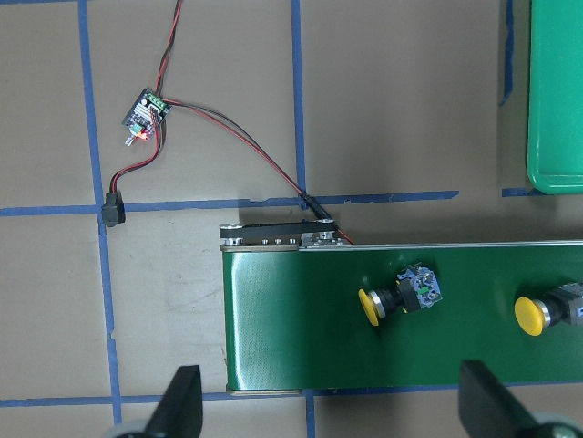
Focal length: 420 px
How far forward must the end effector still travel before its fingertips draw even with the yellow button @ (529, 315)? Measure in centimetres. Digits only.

26.1

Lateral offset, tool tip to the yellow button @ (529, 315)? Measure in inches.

right by 8.8

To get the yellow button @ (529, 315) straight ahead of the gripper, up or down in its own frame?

down

